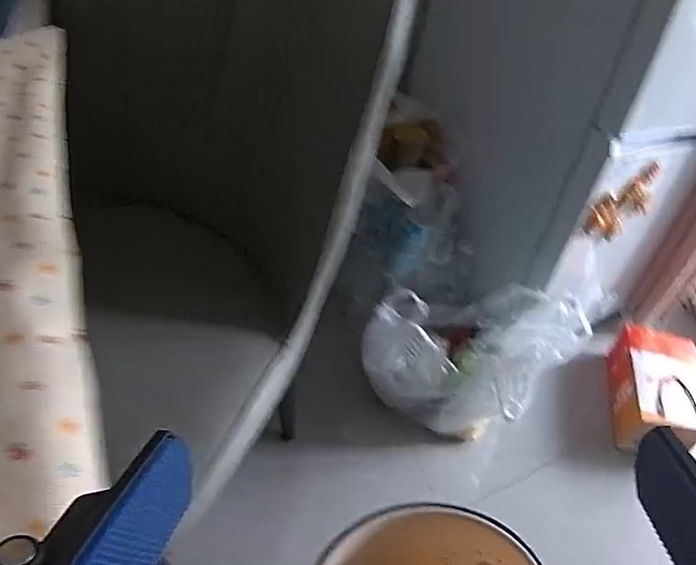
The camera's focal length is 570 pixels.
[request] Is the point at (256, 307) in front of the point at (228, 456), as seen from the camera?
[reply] no
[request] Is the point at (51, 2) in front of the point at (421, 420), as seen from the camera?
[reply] yes
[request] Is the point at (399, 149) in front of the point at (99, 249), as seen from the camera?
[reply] no
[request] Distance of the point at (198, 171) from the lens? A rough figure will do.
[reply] 0.69 meters
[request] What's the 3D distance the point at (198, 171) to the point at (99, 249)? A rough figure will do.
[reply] 0.16 meters
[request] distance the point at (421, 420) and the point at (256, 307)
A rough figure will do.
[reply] 0.52 meters
